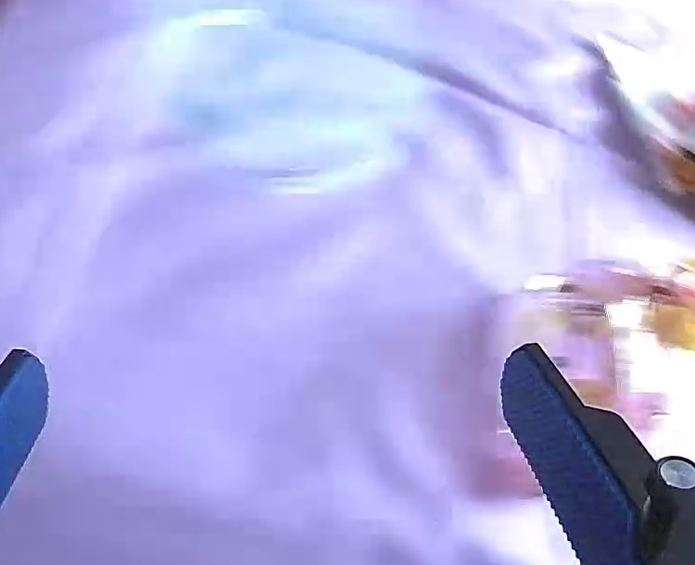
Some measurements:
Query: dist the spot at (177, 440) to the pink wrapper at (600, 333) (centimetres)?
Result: Best guess: 18.9 centimeters.
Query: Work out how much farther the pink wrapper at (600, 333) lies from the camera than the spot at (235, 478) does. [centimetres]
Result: I'd say 3.8 centimeters.
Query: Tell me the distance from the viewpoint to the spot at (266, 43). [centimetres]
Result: I'd estimate 27.1 centimeters.
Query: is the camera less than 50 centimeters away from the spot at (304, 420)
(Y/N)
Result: Y.
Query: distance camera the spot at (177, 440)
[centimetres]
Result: It's roughly 20.7 centimeters from the lens.
